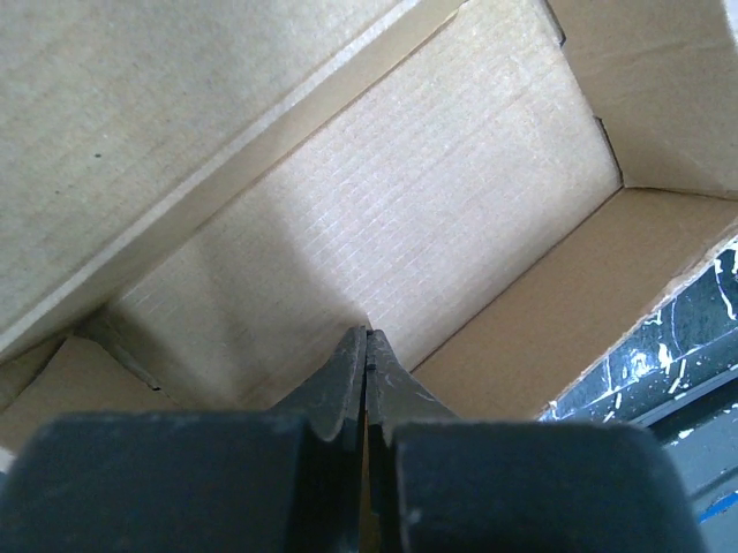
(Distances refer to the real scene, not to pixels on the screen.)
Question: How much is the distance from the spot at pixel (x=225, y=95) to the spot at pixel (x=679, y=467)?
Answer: 0.273 meters

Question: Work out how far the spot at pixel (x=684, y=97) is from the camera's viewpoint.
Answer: 0.124 meters

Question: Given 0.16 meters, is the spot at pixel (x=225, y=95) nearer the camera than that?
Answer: yep

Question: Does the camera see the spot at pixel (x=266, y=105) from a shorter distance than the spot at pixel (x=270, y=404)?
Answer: yep

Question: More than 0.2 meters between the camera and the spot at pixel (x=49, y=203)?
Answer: nope

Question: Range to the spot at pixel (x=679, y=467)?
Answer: 0.232 meters

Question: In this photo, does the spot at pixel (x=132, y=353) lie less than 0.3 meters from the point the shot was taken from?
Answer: yep

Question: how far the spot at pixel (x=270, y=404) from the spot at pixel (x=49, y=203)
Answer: 0.091 meters

